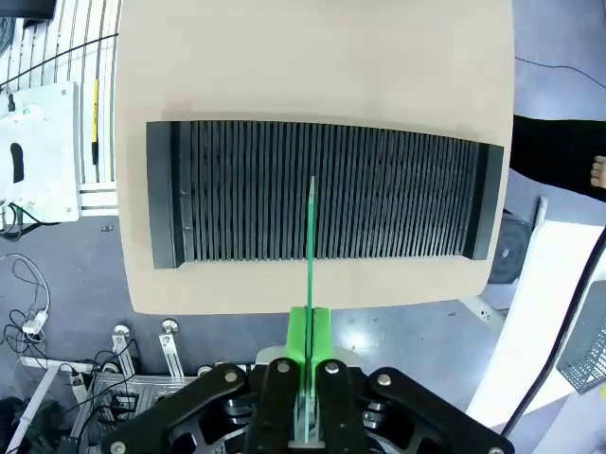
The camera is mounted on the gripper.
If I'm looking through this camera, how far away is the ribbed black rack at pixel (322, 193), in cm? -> About 42.9 cm from the camera.
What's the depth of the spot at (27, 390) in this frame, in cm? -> Looks like 140.4 cm.
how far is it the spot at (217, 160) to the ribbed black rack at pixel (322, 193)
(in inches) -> It's about 5.4 in.
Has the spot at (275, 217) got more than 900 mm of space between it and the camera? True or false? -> false
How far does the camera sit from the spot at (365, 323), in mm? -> Its depth is about 1612 mm.
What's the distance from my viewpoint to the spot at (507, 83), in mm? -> I'd say 443 mm.
